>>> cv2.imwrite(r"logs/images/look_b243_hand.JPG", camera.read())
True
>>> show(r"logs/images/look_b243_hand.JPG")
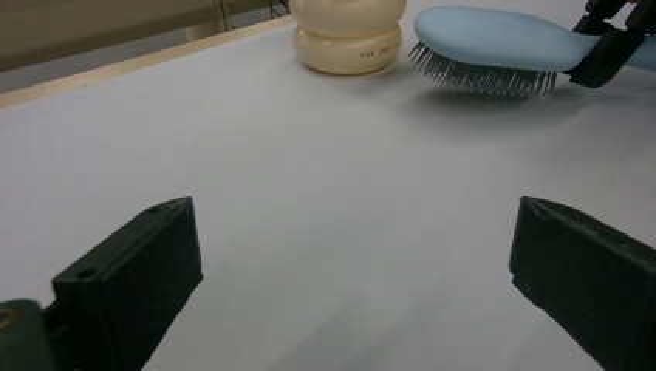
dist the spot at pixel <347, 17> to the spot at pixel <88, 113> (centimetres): 22.1
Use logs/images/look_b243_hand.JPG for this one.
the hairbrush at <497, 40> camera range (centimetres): 22.9
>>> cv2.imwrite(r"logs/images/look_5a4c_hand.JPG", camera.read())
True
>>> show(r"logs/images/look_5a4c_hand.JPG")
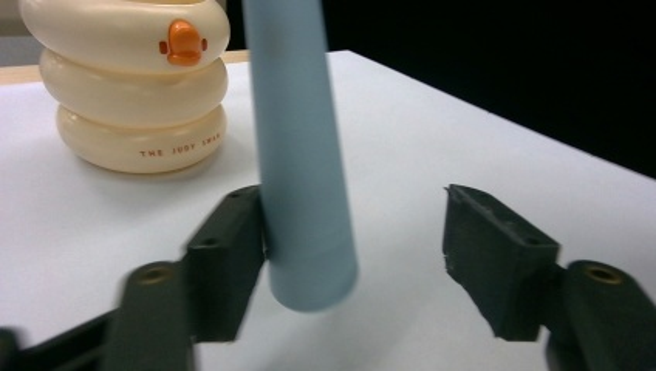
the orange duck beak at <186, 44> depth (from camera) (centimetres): 17.1
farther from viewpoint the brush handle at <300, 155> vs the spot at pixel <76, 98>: spot at pixel <76, 98>
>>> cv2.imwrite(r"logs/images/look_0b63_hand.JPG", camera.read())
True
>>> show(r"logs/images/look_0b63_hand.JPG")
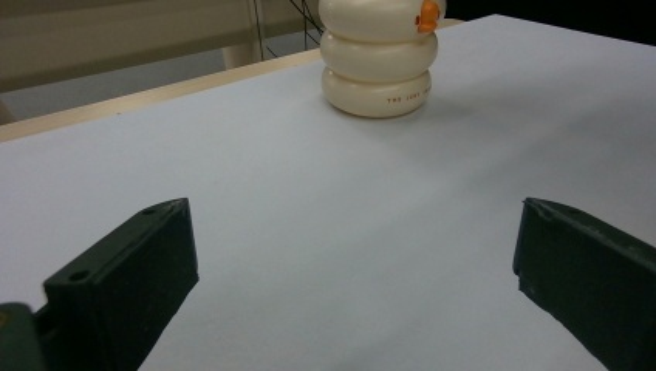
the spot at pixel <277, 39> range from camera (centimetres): 176.5
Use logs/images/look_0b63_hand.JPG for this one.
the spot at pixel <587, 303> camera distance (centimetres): 7.4
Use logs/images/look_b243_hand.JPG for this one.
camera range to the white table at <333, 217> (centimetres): 18.4
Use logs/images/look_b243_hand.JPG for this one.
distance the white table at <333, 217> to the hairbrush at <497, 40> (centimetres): 16.9
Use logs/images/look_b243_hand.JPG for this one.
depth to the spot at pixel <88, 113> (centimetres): 26.9
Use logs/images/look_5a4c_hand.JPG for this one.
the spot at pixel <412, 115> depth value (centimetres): 38.5
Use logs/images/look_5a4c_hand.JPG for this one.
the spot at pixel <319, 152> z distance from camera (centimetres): 9.8
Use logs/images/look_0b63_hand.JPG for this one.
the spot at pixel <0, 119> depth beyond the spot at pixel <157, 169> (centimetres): 133.1
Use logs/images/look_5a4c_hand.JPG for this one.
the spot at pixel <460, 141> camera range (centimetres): 35.1
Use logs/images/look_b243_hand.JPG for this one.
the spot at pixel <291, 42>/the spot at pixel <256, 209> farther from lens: spot at pixel <291, 42>
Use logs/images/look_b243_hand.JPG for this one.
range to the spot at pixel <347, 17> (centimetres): 26.5
